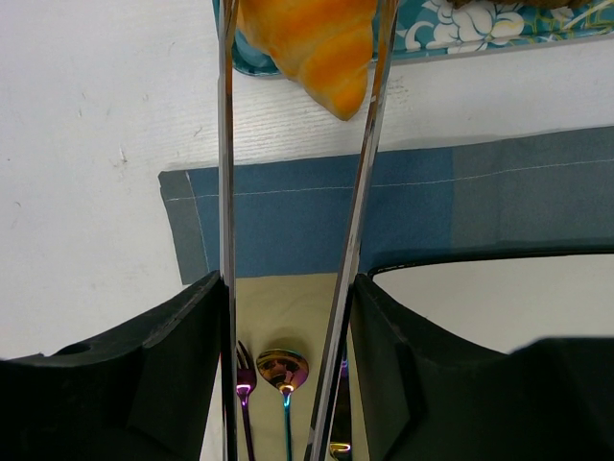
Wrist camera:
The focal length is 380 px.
**Question:** am i right that the spot at pixel column 282, row 68 is further from camera than the spot at pixel column 172, row 265
(A) No
(B) Yes
**Answer:** A

**Question:** Need the farther of the spot at pixel column 537, row 155 and the spot at pixel column 73, row 324 from the camera.
(A) the spot at pixel column 537, row 155
(B) the spot at pixel column 73, row 324
**Answer:** B

**Question:** Along the viewing direction, how far away is the spot at pixel column 334, row 271?
(A) 144.8 centimeters
(B) 47.3 centimeters
(C) 82.8 centimeters
(D) 27.0 centimeters
**Answer:** D

**Question:** Say the depth of the spot at pixel column 473, row 248.
(A) 47.2 centimeters
(B) 13.6 centimeters
(C) 25.4 centimeters
(D) 7.3 centimeters
**Answer:** C

**Question:** does the camera sit more than 10 centimeters from the spot at pixel column 554, row 179
(A) No
(B) Yes
**Answer:** B

**Question:** How far apart are the spot at pixel column 172, row 265 and the spot at pixel column 334, row 271 in real space, point to point?
(A) 7.0 centimeters
(B) 2.3 centimeters
(C) 4.0 centimeters
(D) 12.2 centimeters
**Answer:** D

**Question:** I'd like to know the distance between the spot at pixel column 282, row 68 and the spot at pixel column 73, row 324.
(A) 26.1 centimeters
(B) 47.4 centimeters
**Answer:** A

**Question:** How far do you reckon the spot at pixel column 537, row 155 is from the spot at pixel column 554, row 179?
**Answer:** 1.9 centimeters

